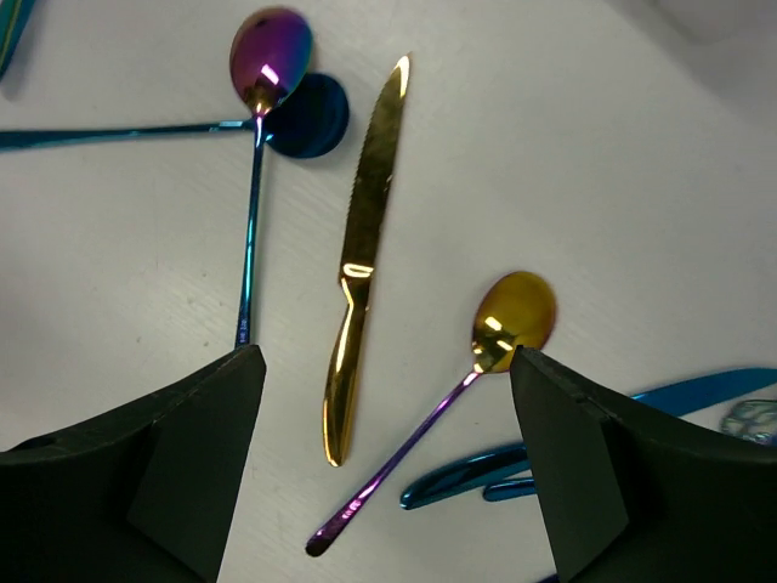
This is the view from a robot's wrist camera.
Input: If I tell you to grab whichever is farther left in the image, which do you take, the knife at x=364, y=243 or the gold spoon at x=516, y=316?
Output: the knife
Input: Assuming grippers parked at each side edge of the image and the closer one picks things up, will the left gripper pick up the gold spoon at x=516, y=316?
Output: no
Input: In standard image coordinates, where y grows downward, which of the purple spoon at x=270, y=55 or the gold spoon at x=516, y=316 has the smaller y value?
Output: the purple spoon
